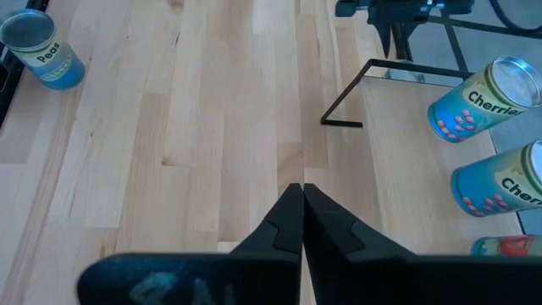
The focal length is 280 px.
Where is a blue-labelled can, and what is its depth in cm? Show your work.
Position in the image: (30, 37)
Opposite edges: (26, 65), (58, 33)
Span in pixels = sqrt((58 - 26)^2 + (65 - 33)^2) = 45 px
Physical span ≈ 6.5 cm
Distance from the camera = focal length * physical span / span in pixels = 280 * 6.5 / 45 = 40.4 cm
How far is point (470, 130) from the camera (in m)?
0.351
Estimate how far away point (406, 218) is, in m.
0.326
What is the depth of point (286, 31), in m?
0.588
